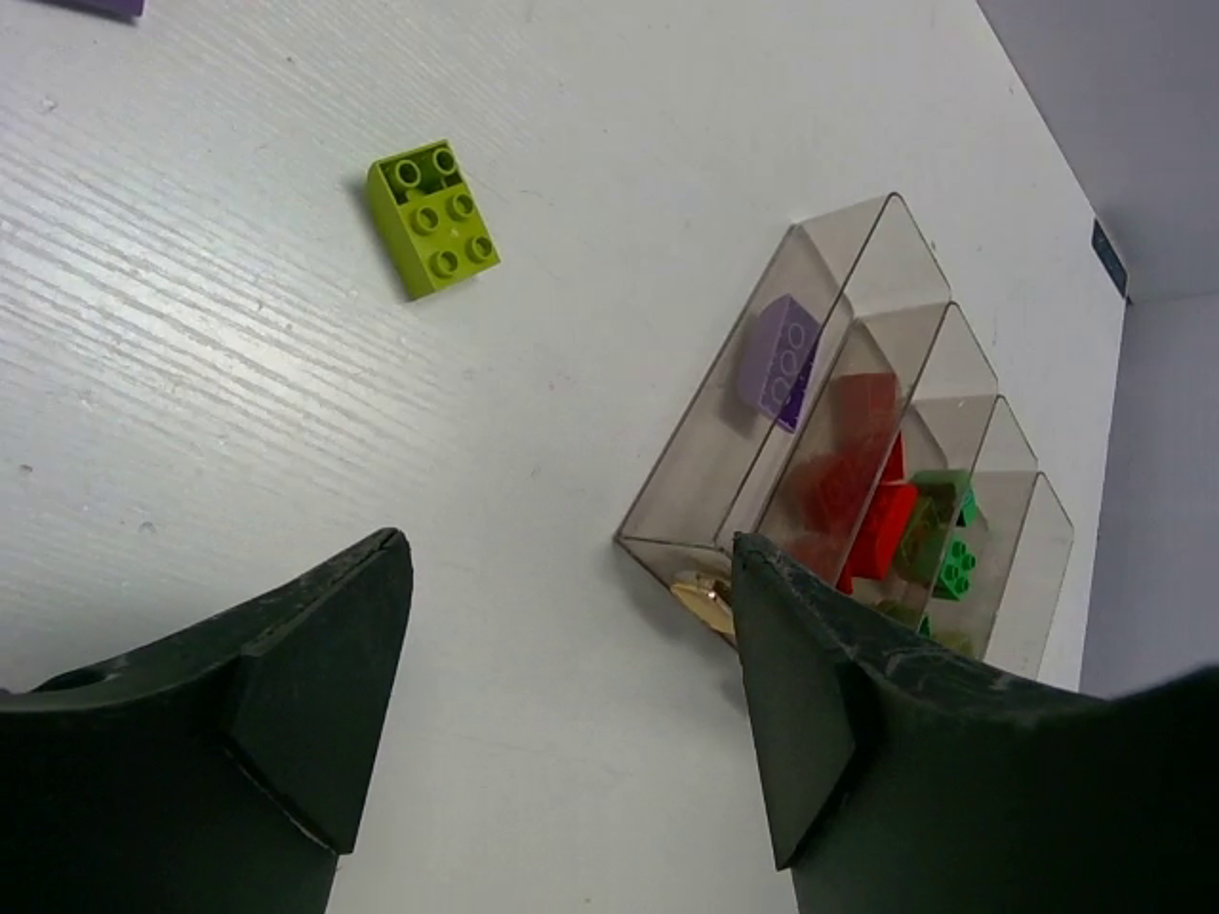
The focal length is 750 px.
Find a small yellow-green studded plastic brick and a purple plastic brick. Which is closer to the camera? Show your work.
Small yellow-green studded plastic brick: at (425, 214), depth ≈ 26.3 cm
Purple plastic brick: at (776, 366), depth ≈ 37.6 cm
Depths: 26.3 < 37.6
Closer to the camera: small yellow-green studded plastic brick
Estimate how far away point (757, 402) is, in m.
0.370
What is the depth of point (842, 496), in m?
0.374
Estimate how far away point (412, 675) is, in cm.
27.9
